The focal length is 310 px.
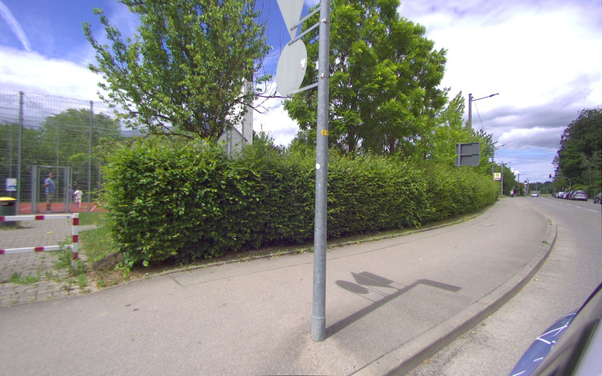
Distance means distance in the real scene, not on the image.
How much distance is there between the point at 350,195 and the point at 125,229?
499 cm

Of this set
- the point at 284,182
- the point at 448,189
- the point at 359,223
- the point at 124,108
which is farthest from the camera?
the point at 448,189

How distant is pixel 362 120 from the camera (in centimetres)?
1151

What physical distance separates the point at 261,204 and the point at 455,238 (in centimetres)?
563

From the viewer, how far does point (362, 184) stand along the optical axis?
27.3ft

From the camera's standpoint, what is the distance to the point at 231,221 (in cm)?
558

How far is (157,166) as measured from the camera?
16.0 feet

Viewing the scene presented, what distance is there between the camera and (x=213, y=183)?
5.24m

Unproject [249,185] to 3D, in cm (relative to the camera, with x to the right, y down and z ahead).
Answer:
(-87, 2, 574)

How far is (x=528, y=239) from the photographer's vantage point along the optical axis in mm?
8429

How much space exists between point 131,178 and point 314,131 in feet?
23.5

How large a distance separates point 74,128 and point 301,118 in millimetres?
17611

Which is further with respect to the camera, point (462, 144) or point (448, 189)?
point (462, 144)

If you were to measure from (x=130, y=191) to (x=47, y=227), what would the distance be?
6.73 meters

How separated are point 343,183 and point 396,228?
3096 millimetres

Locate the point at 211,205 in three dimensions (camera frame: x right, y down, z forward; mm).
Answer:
(-1436, 332, 5238)

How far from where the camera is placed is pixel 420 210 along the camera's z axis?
1007 cm

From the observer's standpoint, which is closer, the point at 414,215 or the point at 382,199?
the point at 382,199

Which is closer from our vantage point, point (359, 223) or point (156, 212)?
point (156, 212)

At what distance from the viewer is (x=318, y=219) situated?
275 inches

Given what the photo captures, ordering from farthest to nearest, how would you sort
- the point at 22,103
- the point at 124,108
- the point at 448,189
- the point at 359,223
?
the point at 22,103 > the point at 448,189 > the point at 359,223 > the point at 124,108

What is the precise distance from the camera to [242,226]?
5.85 m

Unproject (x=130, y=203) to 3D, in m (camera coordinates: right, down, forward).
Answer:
(-2.47, 0.28, 4.62)
